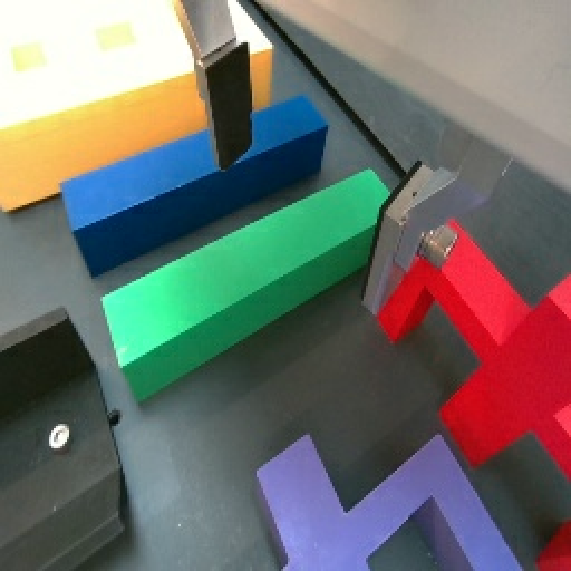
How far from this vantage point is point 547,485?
20.6 cm

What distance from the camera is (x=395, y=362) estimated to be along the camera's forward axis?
0.770 ft

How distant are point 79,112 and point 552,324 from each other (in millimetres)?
294

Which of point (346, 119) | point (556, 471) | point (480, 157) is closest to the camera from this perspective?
point (480, 157)

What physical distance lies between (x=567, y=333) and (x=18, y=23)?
399 mm

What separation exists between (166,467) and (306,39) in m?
0.36

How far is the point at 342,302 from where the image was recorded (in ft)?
0.83

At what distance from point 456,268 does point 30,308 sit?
264 millimetres

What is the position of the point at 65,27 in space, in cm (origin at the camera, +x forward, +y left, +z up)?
(28.7, 17.8, 16.1)

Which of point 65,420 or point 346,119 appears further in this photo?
point 346,119

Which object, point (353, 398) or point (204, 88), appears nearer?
point (204, 88)

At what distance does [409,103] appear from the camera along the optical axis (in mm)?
313

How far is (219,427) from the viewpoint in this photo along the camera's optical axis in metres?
0.20

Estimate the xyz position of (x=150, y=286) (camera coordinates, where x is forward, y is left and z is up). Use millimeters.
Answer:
(200, 74, -1)

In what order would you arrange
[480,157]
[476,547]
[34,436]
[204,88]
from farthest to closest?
[34,436] → [476,547] → [204,88] → [480,157]

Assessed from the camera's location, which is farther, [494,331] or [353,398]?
[353,398]

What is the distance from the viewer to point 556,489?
20.5cm

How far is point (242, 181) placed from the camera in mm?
268

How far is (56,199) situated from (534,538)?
1.189ft

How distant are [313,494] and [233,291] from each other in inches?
3.65

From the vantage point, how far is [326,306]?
0.820 ft

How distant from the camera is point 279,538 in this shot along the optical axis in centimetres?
16.0

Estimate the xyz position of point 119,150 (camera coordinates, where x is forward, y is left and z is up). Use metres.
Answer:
(0.277, 0.128, 0.081)
